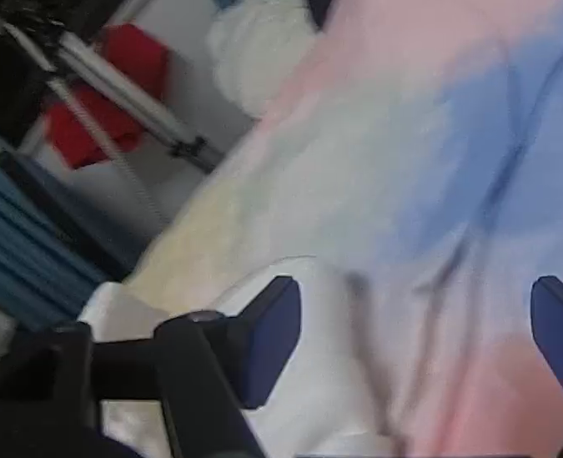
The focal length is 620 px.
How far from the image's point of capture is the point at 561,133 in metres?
0.304

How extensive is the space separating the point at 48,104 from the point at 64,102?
0.615 ft

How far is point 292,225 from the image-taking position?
487 mm

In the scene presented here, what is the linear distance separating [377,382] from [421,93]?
0.219 m

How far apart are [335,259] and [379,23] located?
0.216 metres

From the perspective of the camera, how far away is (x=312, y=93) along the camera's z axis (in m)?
0.575

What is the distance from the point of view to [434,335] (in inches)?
11.48

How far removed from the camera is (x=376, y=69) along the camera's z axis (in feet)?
1.586

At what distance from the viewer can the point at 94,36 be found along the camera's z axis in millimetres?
1730

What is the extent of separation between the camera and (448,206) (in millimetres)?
344

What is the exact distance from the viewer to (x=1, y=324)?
77.28 inches

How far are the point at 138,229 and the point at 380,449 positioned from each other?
1743 millimetres

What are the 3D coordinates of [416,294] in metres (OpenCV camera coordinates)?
(0.068, 0.034, 0.312)

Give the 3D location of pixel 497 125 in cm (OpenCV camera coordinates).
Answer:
(12.5, -6.0, 34.3)

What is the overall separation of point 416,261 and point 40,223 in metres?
1.781

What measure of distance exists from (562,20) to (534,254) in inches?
7.01

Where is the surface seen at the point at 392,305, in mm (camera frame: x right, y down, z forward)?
(58, 41, 326)

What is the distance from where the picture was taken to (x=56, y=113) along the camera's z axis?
5.201ft
